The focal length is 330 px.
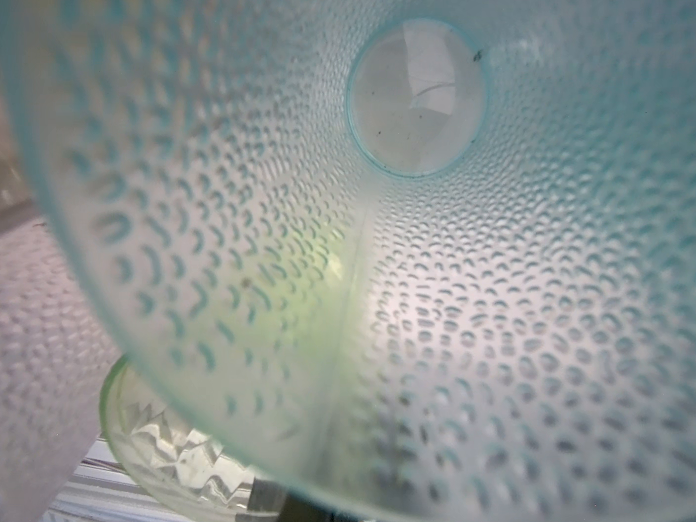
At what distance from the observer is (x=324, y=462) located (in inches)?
2.30

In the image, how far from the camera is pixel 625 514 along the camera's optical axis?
0.167 feet

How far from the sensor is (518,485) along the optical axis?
0.192 feet

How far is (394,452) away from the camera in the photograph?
0.063 metres

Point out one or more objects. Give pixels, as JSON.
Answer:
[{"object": "dimpled teal glass", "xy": [410, 260]}]

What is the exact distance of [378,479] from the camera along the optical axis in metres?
0.059

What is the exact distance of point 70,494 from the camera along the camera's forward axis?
0.263 meters

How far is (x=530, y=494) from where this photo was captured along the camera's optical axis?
58mm

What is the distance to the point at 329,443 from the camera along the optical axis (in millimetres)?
60

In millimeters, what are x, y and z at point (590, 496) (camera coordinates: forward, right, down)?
(56, 40, 36)
